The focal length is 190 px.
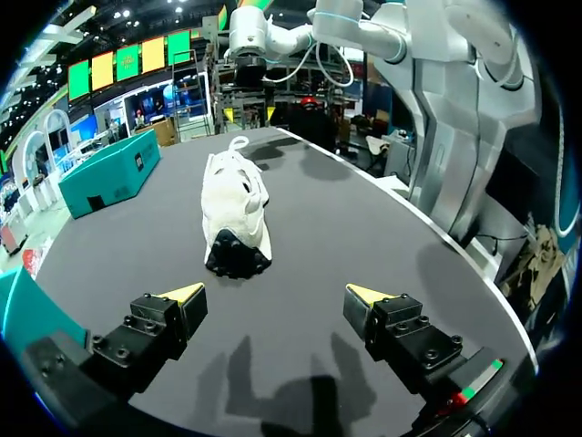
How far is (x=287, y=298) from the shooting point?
211 mm

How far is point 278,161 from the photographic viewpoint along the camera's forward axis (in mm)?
564

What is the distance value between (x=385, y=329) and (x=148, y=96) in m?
6.128

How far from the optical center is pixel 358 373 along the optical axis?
0.134 meters

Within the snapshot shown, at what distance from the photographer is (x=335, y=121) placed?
279.0cm

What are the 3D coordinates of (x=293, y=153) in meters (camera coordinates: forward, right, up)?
(0.624, 0.010, 0.217)

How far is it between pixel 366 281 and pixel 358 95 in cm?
537.2

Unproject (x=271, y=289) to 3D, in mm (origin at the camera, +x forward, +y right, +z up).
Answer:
(220, -23, -86)

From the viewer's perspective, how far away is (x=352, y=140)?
3.748 meters

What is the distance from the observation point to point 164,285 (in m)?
0.211

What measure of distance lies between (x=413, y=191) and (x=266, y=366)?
0.793m

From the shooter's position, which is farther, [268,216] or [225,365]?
[268,216]

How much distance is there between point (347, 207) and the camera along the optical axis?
36.4cm

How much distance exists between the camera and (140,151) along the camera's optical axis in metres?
0.456

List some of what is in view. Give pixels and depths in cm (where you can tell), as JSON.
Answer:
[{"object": "white shoe", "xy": [237, 209], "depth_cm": 19.0}, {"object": "empty box", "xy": [112, 172]}]

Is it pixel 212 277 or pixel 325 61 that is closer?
pixel 212 277

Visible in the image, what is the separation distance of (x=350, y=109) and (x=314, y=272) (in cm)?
529.3

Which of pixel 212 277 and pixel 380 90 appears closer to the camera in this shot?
pixel 212 277
